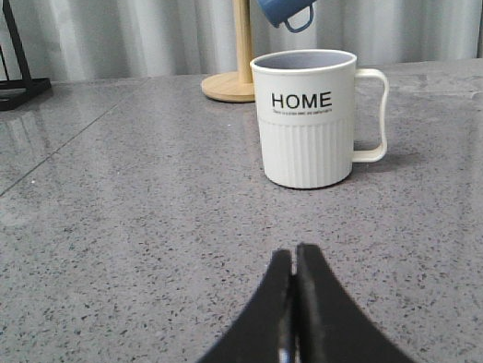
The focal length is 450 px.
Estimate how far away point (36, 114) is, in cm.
59.3
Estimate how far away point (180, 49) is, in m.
0.767
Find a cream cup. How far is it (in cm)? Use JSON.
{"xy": [306, 117], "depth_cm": 33.7}
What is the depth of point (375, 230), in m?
0.304
